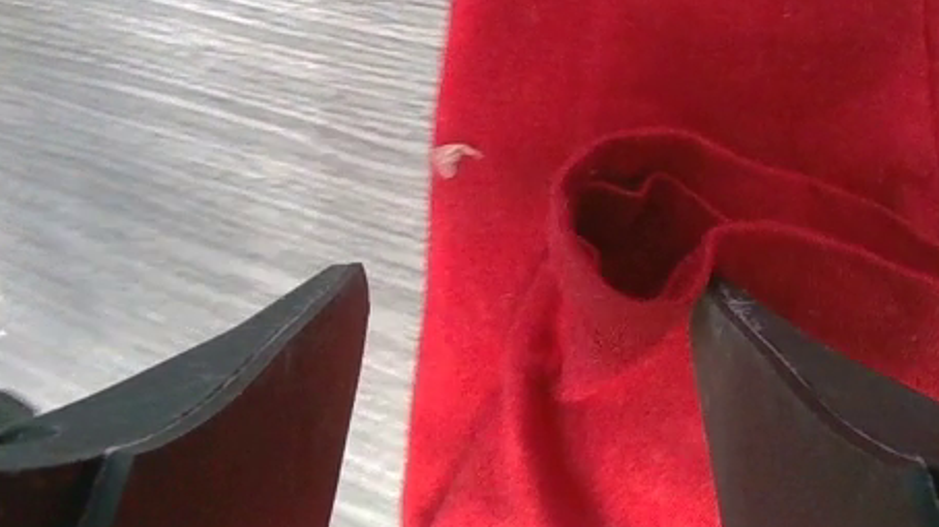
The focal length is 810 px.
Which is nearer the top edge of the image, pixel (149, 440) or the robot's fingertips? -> The robot's fingertips.
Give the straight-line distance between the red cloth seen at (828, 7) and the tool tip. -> 73 mm.
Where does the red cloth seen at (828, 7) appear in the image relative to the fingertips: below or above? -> Above.
